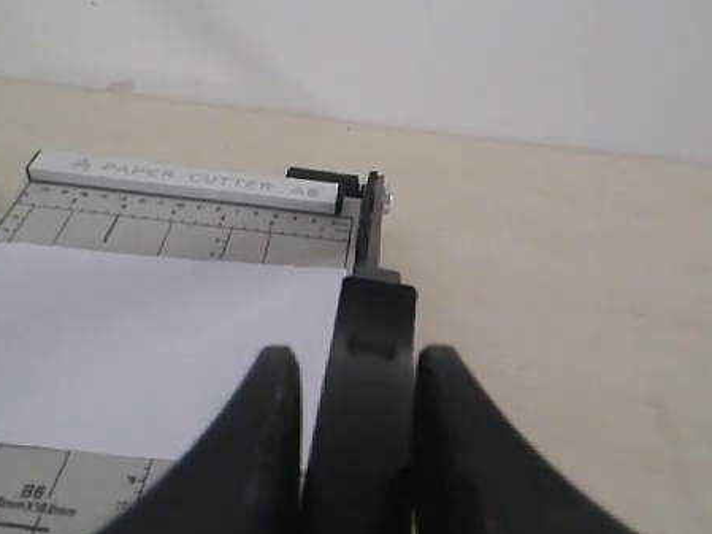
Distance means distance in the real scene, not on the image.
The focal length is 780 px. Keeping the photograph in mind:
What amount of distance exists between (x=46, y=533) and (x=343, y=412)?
8.48 inches

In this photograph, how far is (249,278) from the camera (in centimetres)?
36.8

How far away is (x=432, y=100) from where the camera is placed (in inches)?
20.84

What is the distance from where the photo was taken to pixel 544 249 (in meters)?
0.455

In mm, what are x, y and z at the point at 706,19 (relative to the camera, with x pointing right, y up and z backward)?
(212, 149, -464)

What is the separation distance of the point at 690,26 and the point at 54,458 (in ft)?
1.373

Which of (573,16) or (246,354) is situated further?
(573,16)

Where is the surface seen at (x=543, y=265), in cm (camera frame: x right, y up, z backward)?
(10.6, 0.1, -44.5)

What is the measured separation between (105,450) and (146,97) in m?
0.326

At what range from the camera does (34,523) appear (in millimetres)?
274

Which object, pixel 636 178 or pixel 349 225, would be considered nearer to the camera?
pixel 349 225

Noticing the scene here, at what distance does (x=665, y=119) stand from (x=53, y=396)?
409mm

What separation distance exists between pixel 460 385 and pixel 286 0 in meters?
0.439

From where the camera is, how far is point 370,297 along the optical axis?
7.11 inches

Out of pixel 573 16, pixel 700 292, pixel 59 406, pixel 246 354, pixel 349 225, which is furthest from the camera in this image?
pixel 573 16

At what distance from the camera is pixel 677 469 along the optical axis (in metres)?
0.350

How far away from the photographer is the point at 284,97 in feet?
1.790

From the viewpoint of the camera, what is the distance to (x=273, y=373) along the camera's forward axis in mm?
104

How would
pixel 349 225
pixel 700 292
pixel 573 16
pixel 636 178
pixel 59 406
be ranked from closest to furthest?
1. pixel 59 406
2. pixel 349 225
3. pixel 700 292
4. pixel 573 16
5. pixel 636 178

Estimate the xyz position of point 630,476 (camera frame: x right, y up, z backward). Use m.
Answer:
(0.117, -0.089, -0.347)

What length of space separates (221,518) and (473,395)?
0.123 ft

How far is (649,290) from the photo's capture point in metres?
0.434

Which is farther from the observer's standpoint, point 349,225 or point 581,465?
point 349,225
